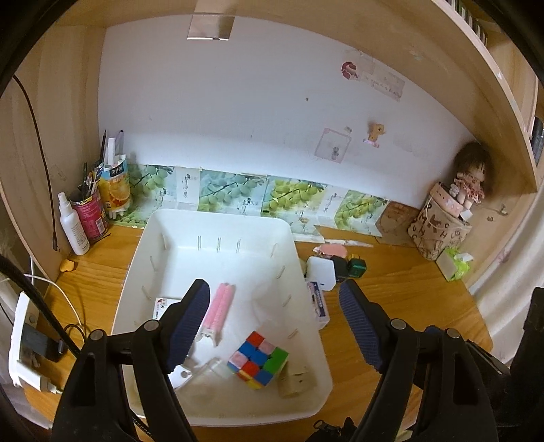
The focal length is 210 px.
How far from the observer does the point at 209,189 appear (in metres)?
0.469

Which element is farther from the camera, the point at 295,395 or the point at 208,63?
the point at 208,63

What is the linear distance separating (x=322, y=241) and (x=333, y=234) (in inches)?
2.24

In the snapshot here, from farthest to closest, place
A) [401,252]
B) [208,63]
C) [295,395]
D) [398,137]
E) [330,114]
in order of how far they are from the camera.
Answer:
1. [401,252]
2. [398,137]
3. [330,114]
4. [208,63]
5. [295,395]

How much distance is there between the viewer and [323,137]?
41.5 centimetres

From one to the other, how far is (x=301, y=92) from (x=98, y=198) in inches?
17.81

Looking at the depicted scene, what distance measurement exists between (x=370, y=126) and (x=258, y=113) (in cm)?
25.4

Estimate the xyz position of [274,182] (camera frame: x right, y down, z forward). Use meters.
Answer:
(0.005, -0.104, 0.477)

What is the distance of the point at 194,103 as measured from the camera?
337 millimetres

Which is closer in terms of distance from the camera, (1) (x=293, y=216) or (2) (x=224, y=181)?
(2) (x=224, y=181)

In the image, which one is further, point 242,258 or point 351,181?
point 351,181

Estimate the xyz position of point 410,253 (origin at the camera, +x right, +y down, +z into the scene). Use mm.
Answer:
(429, 80, 543)

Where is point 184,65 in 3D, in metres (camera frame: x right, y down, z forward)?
(-0.166, -0.306, 0.280)

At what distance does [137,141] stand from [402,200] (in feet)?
2.397

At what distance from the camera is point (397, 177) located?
1.631 ft

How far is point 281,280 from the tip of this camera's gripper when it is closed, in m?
0.237

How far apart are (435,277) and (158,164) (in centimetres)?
81.6

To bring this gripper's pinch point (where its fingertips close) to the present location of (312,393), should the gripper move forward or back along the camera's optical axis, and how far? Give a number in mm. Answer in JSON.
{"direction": "forward", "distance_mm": 65}

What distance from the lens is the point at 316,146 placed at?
42.7cm

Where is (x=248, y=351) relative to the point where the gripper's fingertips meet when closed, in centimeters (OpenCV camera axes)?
(-2.8, 11.1, 8.4)

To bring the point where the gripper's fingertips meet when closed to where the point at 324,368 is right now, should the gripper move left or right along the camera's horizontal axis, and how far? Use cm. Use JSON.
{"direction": "right", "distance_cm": 5.8}

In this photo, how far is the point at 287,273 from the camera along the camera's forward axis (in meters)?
0.335

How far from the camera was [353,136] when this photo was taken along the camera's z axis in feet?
1.365

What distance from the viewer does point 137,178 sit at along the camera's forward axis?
1.374ft

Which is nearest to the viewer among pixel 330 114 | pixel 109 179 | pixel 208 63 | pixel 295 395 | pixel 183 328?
pixel 183 328

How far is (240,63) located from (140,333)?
41.9 cm

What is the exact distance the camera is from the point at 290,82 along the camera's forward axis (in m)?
0.331
